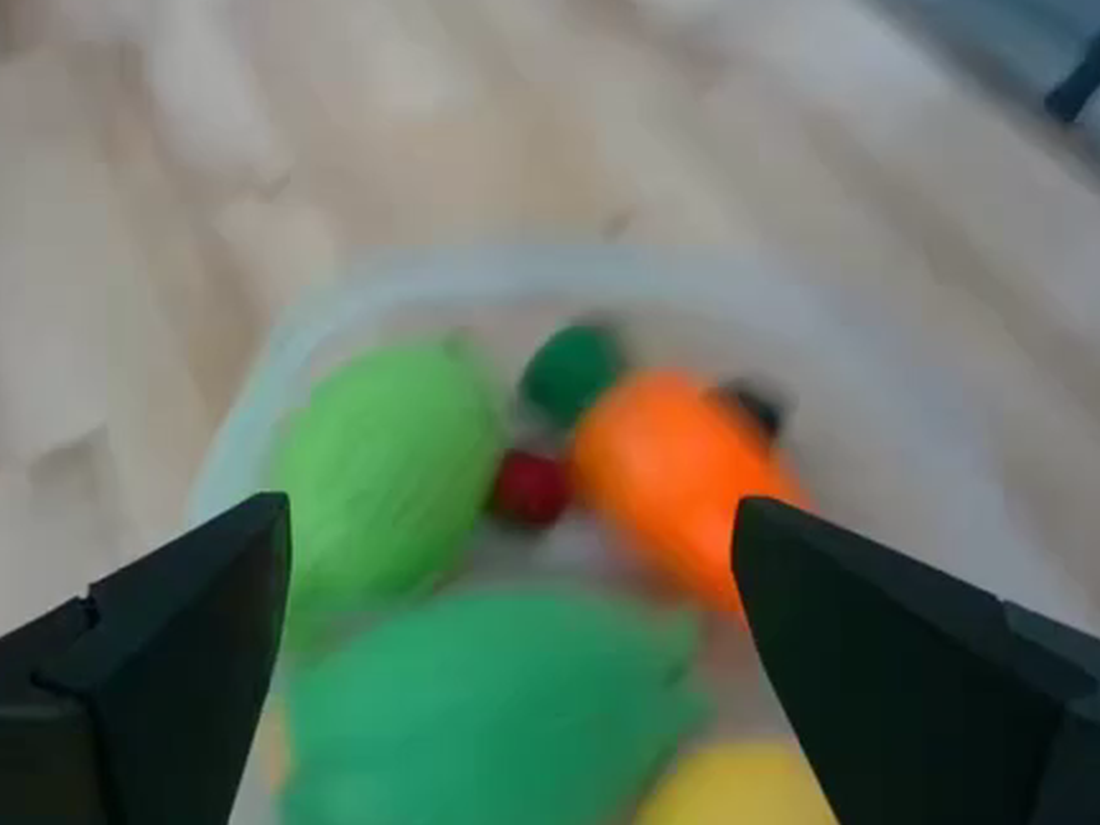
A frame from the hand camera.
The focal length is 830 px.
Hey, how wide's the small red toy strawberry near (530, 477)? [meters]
0.019
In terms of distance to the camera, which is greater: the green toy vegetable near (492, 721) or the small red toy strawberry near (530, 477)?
small red toy strawberry
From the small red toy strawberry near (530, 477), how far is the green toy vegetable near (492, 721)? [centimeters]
7.4
